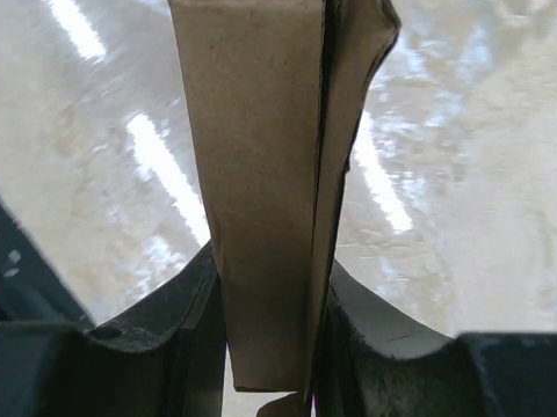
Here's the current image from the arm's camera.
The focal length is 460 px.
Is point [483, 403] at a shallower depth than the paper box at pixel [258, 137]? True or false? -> true
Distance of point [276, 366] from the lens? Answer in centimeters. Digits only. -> 13.2
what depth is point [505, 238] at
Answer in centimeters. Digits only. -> 24.8
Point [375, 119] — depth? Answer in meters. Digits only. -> 0.224
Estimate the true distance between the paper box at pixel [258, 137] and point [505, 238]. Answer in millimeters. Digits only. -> 213
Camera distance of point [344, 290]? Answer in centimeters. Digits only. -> 9.7
